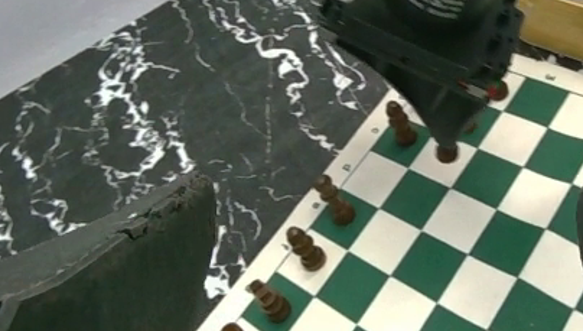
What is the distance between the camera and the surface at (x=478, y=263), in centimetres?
38.5
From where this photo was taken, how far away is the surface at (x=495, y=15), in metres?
0.305
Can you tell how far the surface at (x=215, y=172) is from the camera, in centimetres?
51.9
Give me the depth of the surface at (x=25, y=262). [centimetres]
9.9
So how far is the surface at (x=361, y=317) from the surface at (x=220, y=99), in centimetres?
25.4
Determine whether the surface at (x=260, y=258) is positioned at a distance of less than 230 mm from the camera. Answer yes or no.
No
